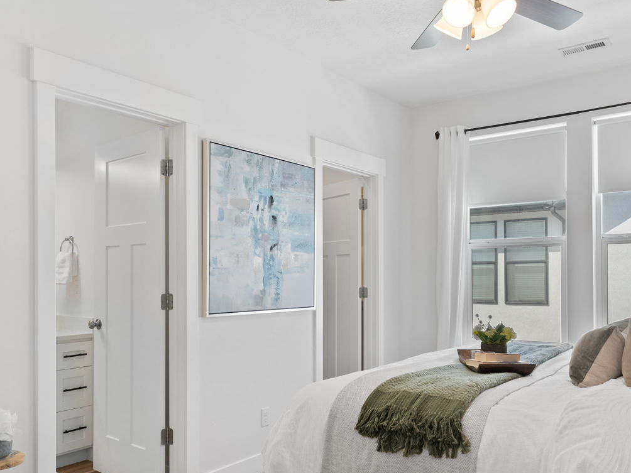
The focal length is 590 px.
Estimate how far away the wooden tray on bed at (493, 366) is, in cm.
249.0
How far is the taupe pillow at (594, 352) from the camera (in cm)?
228.9
